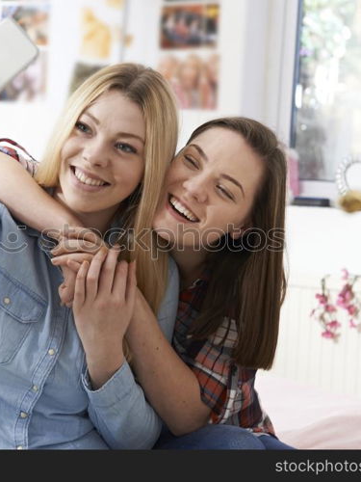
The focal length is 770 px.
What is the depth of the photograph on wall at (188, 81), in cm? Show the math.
Edges: (157, 69), (219, 69)
True span: about 20.5 cm
Span in the image = 219 - 157 = 62 px
Distance = focal length * true span / span in the image = 770 * 20.5 / 62 = 254.6 cm
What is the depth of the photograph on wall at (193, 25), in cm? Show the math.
Edges: (159, 26), (218, 26)
True span: about 19.5 cm
Span in the image = 218 - 159 = 59 px
Distance = focal length * true span / span in the image = 770 * 19.5 / 59 = 254.5 cm
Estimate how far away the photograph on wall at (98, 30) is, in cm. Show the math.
Edges: (92, 9), (90, 58)
True span: about 17.6 cm
Span in the image = sqrt((92 - 90)^2 + (58 - 9)^2) = 49 px
Distance = focal length * true span / span in the image = 770 * 17.6 / 49 = 276.6 cm
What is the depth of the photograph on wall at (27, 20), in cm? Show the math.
Edges: (0, 16), (50, 16)
True span: about 17.4 cm
Span in the image = 50 - 0 = 50 px
Distance = focal length * true span / span in the image = 770 * 17.4 / 50 = 268.0 cm
